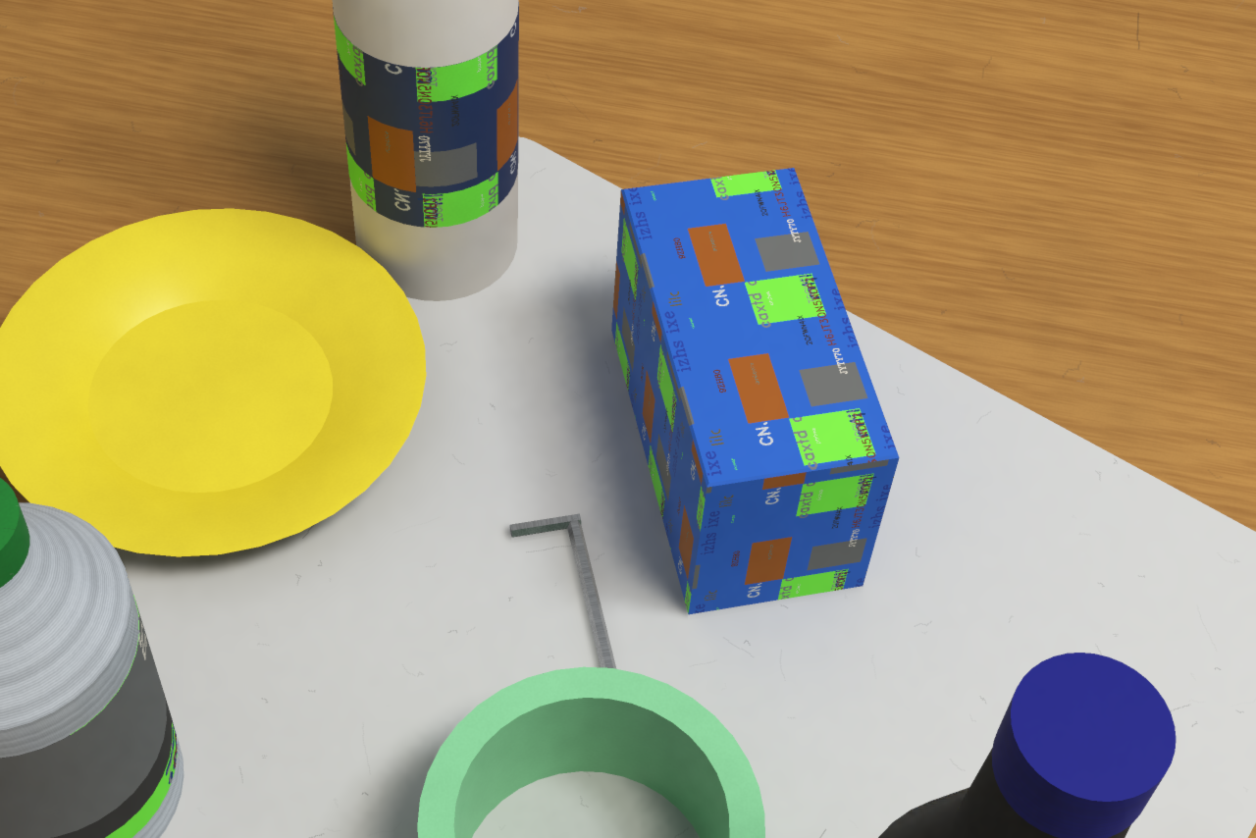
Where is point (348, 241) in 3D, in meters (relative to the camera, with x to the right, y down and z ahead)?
(-0.100, -0.064, 0.689)

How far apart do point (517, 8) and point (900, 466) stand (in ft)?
0.665

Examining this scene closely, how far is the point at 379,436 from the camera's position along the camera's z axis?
0.642 meters

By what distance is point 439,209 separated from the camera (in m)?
0.657

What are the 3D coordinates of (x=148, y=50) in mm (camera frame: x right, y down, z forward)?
(-192, -148, 768)

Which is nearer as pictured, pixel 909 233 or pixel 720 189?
pixel 720 189

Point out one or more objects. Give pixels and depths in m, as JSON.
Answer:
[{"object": "plate", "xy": [207, 381], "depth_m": 0.665}]

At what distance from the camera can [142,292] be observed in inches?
26.82

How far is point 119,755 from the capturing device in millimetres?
519

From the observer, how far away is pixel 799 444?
0.573 m

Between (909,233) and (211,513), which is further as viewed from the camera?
(909,233)

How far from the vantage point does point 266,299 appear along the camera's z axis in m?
0.686

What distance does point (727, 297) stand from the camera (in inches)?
23.84

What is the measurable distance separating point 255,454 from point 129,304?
79mm

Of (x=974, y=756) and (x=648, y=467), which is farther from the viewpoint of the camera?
(x=648, y=467)

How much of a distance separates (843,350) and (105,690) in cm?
24.3

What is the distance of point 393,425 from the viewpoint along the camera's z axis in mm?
644

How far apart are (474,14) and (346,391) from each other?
5.65 inches
